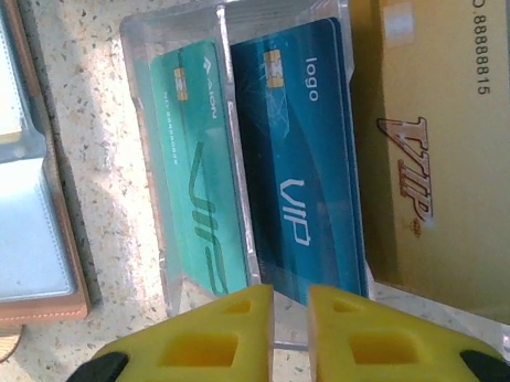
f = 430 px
> Suppose someone mistakenly exchanged the positions of the tan card at (431, 92) and the blue credit card at (294, 107). Would the blue credit card at (294, 107) end up on the right or left of the tan card at (431, 92) from this camera's view?
Right.
> Switching this landscape shot to portrait by rotating it 90 degrees to the right, is the tan card at (431, 92) below or above the blue credit card at (294, 107)?
Below.
